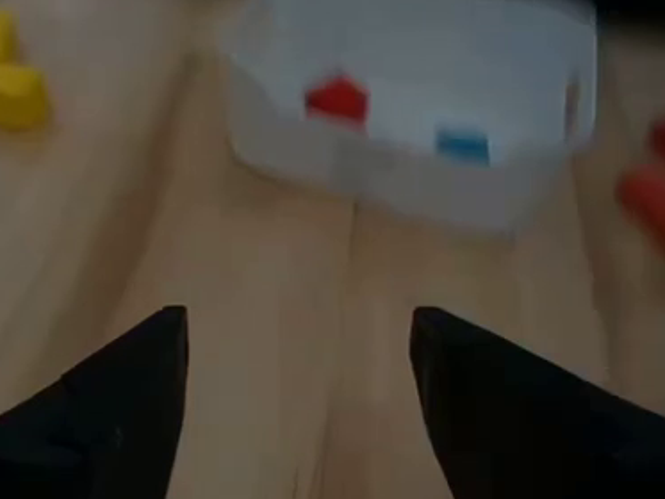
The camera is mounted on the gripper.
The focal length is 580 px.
Prompt: Which one is closer up, point [498, 371] or point [9, 184]?
Response: point [498, 371]

Prompt: Estimate how far from the lens point [615, 145] is.
Response: around 424 millimetres

Prompt: Point [123, 134] is how far from point [0, 359]?
Response: around 170 millimetres

Prompt: If I'm looking through this camera, how far away is point [550, 25]?
Response: around 366 millimetres

Prompt: Work out how far point [387, 2] is from the camera's viewpoint.
Response: around 383 millimetres

Prompt: Estimate depth: point [123, 134].
Response: around 369 millimetres

Prompt: How far does point [0, 359] lie from the point of view of this shot?
Response: around 262 millimetres

Prompt: Estimate, in the real 3D scene, the distance from point [9, 184] to point [387, 2].
Response: around 269 millimetres

